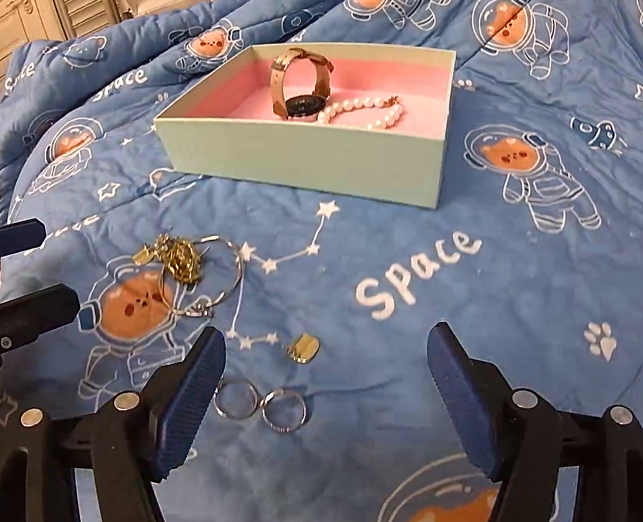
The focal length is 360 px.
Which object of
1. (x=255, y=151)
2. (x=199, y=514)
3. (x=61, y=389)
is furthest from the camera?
(x=255, y=151)

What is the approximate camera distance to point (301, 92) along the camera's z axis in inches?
12.44

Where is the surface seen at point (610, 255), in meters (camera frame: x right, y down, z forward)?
(0.168, 0.001, 0.159)

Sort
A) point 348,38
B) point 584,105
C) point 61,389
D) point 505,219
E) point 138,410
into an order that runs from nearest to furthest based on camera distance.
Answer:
1. point 138,410
2. point 61,389
3. point 505,219
4. point 584,105
5. point 348,38

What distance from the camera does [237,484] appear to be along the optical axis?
0.392 ft

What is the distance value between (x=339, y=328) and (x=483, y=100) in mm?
250

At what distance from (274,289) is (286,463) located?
0.09m

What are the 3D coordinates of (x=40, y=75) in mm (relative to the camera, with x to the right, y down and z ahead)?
(-332, -207, 279)

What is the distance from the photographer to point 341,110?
0.28m

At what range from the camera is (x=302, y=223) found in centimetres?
20.6

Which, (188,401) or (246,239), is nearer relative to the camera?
(188,401)

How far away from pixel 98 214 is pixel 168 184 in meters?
0.06

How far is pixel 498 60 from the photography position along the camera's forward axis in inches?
10.82

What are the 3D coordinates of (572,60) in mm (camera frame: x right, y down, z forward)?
(242, -188, 241)

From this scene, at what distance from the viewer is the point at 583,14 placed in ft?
0.70

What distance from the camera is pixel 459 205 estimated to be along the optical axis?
0.20 meters

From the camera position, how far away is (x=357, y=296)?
172 mm

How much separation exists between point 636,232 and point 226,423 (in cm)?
25.8

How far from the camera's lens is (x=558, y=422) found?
62mm

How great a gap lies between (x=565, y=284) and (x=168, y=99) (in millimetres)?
386

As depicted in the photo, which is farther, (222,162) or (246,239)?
(222,162)

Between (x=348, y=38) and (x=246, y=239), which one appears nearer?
(x=246, y=239)

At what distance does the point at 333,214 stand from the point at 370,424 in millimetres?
120
